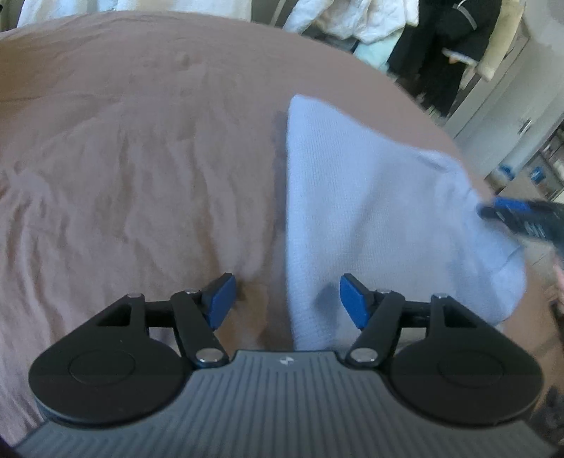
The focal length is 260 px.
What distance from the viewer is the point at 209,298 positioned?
0.340ft

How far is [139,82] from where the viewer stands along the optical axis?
224 mm

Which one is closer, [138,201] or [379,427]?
[379,427]

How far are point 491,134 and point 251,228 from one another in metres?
2.820

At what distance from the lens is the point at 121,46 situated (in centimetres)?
25.5

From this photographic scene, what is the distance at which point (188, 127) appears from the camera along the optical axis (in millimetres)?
217

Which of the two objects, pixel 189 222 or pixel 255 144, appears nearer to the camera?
pixel 189 222

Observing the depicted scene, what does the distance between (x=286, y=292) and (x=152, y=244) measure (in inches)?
3.56

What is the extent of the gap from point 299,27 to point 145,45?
85.0 centimetres

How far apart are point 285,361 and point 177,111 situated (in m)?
0.242

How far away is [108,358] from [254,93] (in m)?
0.309

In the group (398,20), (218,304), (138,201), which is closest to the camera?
(218,304)

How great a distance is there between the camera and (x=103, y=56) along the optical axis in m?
0.231

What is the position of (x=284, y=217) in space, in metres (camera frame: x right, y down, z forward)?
(-0.001, -0.006, 0.197)

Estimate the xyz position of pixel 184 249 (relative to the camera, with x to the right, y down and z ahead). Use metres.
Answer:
(-0.063, 0.015, 0.156)

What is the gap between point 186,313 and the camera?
0.084m

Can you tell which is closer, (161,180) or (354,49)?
(161,180)

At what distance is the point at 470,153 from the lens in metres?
2.083

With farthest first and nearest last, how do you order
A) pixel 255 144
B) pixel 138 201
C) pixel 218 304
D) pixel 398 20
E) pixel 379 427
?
pixel 398 20, pixel 255 144, pixel 138 201, pixel 218 304, pixel 379 427

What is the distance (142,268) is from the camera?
139 mm

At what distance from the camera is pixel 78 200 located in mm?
139

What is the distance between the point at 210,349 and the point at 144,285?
93 mm

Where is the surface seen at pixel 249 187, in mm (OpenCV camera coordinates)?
(-28, -30, 203)
